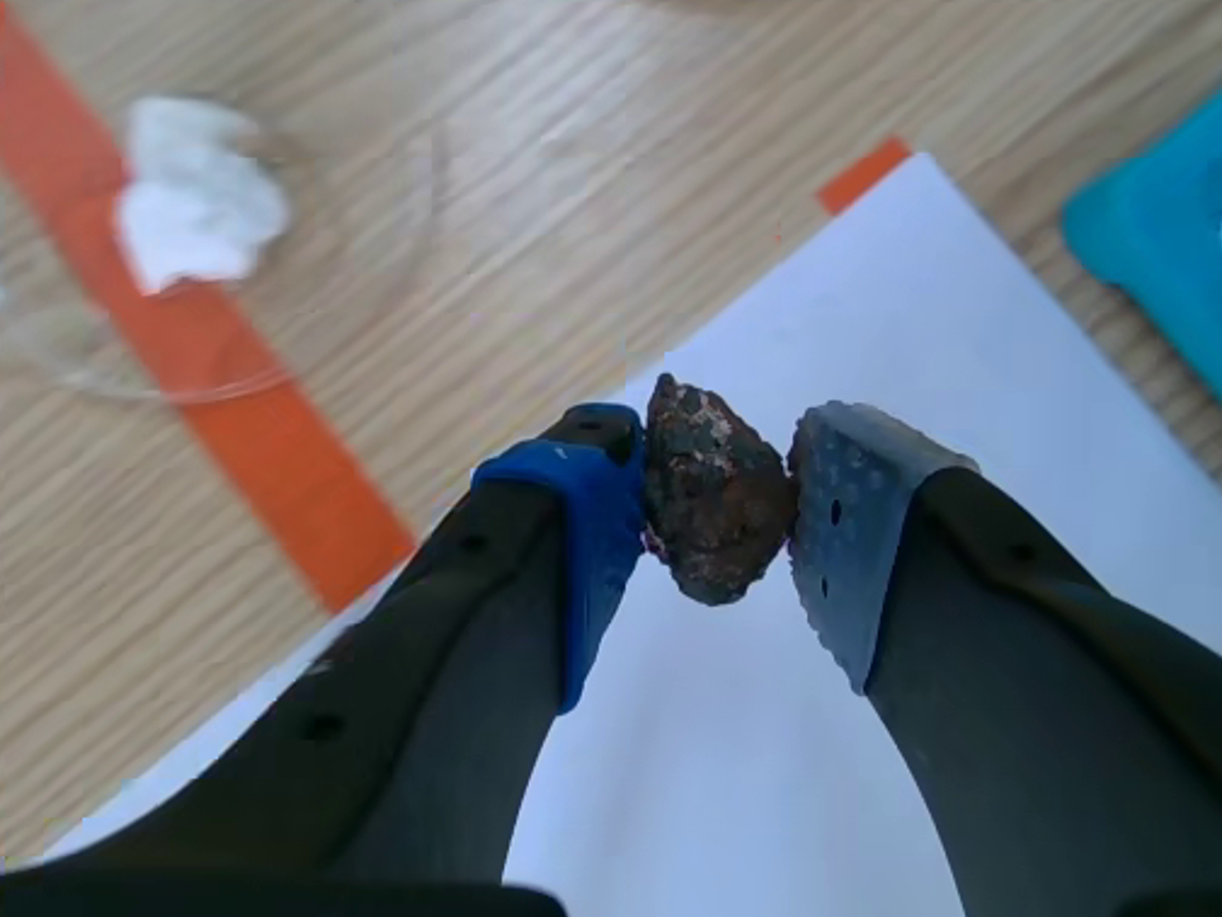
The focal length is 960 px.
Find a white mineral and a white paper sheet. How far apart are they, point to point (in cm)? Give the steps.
White mineral: pixel (195, 212), depth ≈ 16.2 cm
White paper sheet: pixel (823, 794), depth ≈ 16.3 cm
Difference in the image plane ≈ 14.6 cm
Depth difference = 16.3 − 16.2 = 0.1 cm
Total distance = √(difference in the image plane² + depth difference²) = √(14.6² + 0.1²) = 14.6 cm
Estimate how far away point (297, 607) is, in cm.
16.7
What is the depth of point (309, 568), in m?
0.168
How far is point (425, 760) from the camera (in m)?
0.080
